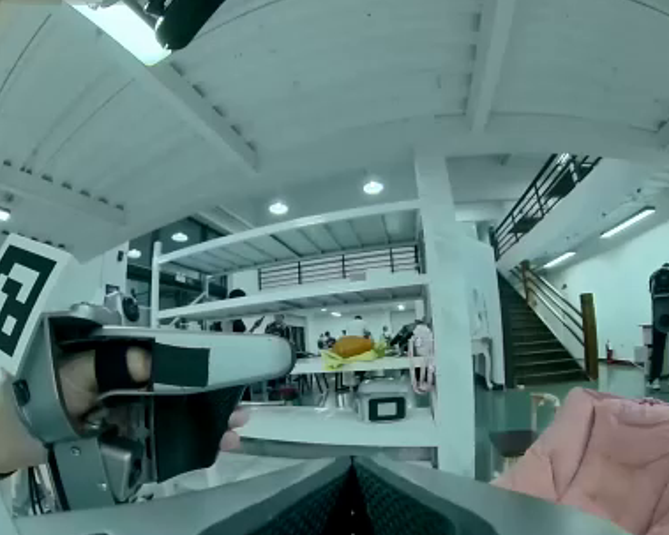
Query: Depth estimate for pixel (352,253), please. A rough figure will do.
Result: That's 2.1 m.
Query: Depth estimate for pixel (484,375), please. A rough figure will do.
Result: That's 3.2 m.
Query: Depth estimate for pixel (571,482), please. A rough figure will do.
Result: That's 0.5 m.
